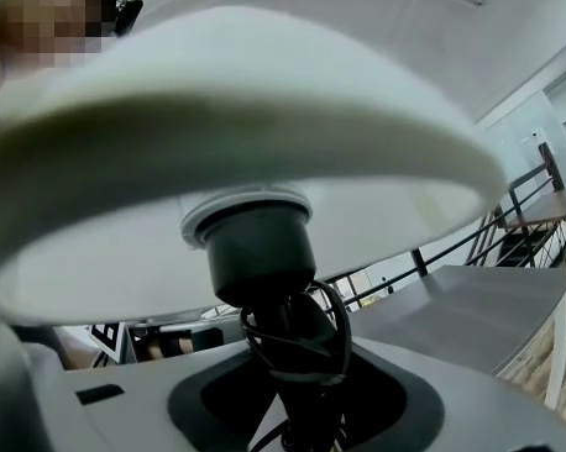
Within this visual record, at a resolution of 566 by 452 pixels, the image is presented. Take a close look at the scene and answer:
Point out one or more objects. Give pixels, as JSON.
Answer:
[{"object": "shade", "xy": [216, 126]}]

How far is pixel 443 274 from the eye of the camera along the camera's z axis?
2.757ft

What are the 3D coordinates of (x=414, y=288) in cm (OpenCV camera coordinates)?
(75.9, 35.1, 88.0)

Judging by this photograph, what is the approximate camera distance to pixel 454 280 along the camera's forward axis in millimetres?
689

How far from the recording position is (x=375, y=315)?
815 millimetres

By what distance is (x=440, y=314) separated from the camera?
0.518 m

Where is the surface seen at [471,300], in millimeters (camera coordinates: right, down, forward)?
(719, 270, 465)

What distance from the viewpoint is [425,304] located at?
25.61 inches

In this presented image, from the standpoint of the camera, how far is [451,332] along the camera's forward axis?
39.0 cm

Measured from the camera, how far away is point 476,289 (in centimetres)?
50.5

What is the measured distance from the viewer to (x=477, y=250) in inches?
90.39
